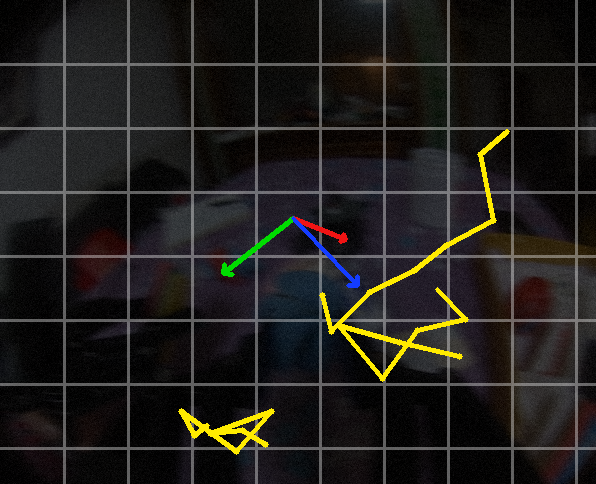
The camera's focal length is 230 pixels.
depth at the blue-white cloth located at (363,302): 19.1 cm
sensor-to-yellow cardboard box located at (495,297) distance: 14.7 cm
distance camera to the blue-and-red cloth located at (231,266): 27.1 cm
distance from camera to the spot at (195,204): 52.3 cm
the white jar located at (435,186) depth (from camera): 26.7 cm
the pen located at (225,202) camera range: 50.6 cm
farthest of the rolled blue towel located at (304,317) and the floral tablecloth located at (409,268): the floral tablecloth
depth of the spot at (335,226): 26.3 cm
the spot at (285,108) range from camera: 124.8 cm
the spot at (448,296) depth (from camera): 20.1 cm
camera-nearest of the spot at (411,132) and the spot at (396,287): the spot at (396,287)
